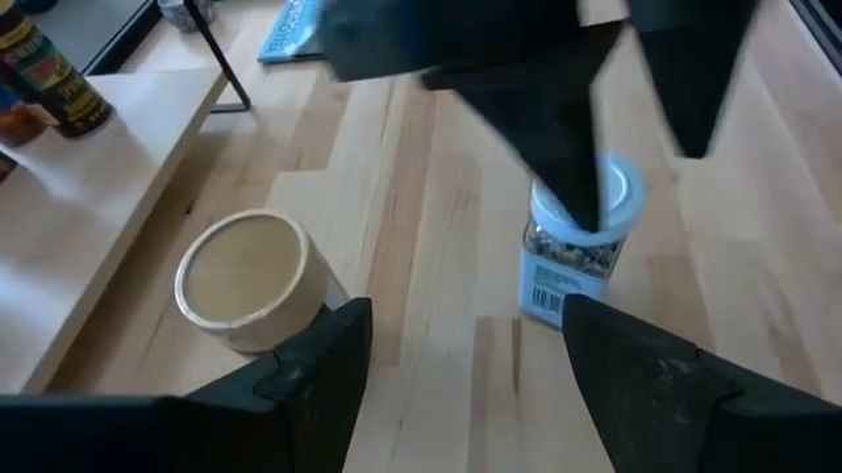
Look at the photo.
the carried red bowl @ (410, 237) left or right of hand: Not in this picture
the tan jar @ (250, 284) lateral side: Left
